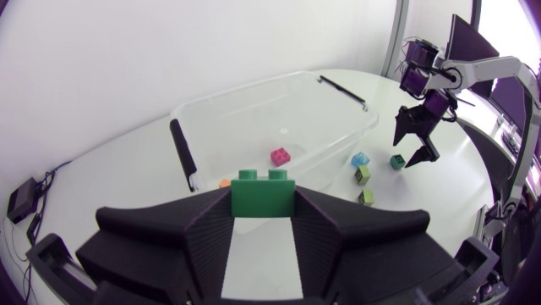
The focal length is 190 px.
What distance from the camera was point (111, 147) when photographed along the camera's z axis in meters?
0.455

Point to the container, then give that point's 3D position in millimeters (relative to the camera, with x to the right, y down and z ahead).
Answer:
(254, 88), at (-15, -87, 329)

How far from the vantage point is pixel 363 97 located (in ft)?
2.136

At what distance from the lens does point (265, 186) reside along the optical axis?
9.6 cm

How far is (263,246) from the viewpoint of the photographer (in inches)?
11.23

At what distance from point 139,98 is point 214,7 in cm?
35.1

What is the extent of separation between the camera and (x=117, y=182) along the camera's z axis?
0.367 m

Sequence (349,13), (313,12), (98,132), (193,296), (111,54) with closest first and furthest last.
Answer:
(193,296) < (111,54) < (98,132) < (313,12) < (349,13)

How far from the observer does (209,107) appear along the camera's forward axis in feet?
0.982

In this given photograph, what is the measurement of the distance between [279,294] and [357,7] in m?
1.159

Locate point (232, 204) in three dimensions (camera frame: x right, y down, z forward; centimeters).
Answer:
(-1.5, 3.5, 9.5)

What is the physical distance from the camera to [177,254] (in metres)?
0.038

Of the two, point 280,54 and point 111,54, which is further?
point 280,54

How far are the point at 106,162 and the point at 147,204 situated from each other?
0.751 ft

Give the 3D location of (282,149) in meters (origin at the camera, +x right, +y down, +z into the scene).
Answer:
(0.044, 0.025, 0.420)

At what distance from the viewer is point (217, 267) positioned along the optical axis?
65 millimetres

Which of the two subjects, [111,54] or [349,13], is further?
[349,13]

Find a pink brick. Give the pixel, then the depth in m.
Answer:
(281, 156), 0.406 m

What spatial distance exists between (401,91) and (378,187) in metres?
0.633

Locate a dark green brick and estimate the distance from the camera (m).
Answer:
(263, 195), 0.095 m
